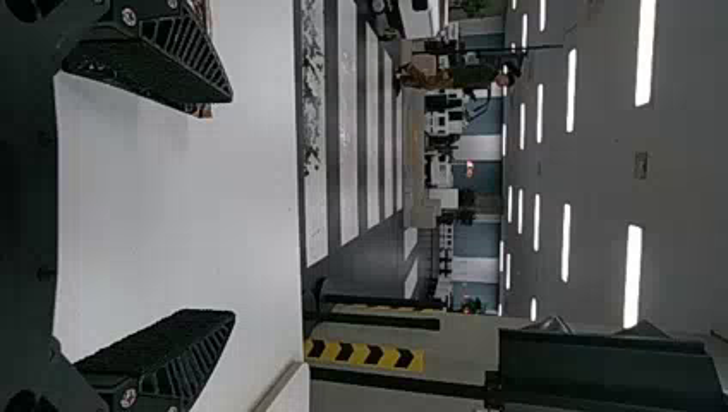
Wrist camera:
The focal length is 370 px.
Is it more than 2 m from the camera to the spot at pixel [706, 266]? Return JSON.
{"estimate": true}
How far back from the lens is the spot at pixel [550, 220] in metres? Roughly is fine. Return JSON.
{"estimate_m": 7.1}
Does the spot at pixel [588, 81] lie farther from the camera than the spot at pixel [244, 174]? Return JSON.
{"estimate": true}
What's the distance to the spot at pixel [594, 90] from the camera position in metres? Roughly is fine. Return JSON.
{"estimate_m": 4.8}
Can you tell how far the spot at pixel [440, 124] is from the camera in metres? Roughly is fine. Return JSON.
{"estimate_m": 9.1}
